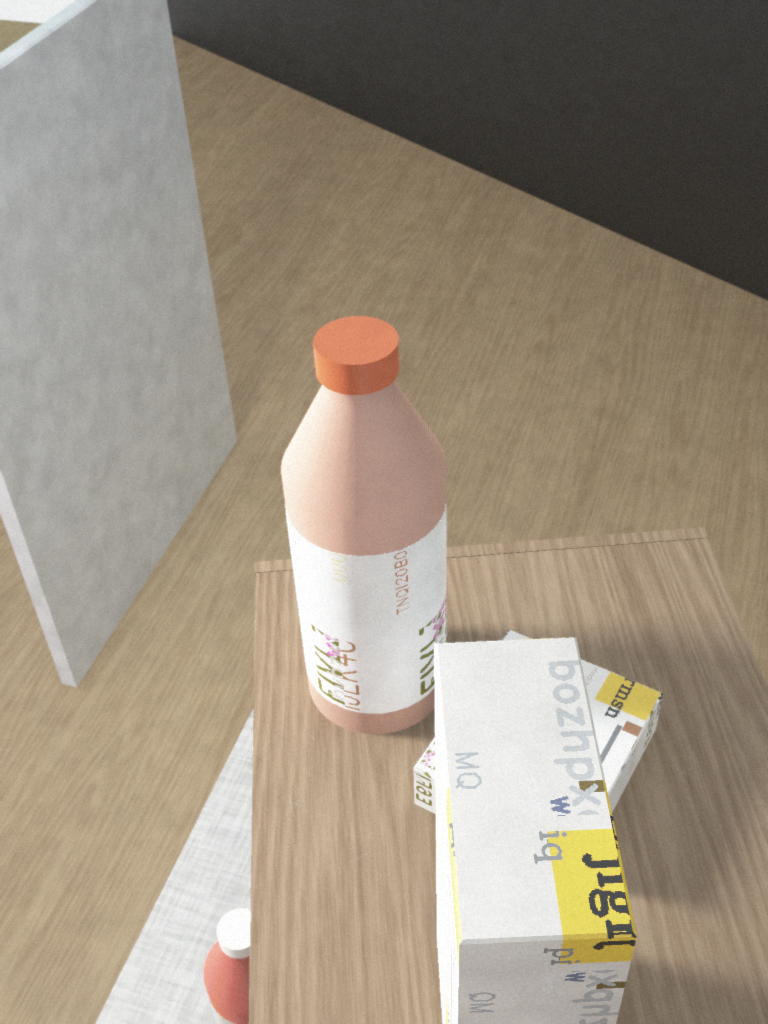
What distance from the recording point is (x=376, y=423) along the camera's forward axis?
0.407 meters

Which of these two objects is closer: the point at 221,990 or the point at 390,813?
the point at 390,813

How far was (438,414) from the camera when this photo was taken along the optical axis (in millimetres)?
3005

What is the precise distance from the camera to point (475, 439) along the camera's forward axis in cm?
292.3

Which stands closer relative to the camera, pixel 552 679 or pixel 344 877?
pixel 552 679

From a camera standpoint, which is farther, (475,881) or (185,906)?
(185,906)

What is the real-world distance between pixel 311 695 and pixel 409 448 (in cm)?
15.6

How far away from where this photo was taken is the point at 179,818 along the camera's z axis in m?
2.136

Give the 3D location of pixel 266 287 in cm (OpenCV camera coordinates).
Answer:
(-36.1, -69.0, 349.8)

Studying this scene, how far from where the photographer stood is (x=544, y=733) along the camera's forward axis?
0.958 feet

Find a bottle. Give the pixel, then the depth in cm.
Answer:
(367,534), 42.2 cm

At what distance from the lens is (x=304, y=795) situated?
1.586 feet

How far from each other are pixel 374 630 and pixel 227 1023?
50.0 centimetres

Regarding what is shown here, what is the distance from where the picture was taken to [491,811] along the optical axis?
0.276 meters

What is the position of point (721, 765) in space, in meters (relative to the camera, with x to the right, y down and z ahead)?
(0.144, 0.108, 0.487)

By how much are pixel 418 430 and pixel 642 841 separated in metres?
0.192

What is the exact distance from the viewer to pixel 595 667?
0.494 meters

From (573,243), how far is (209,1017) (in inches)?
120.66
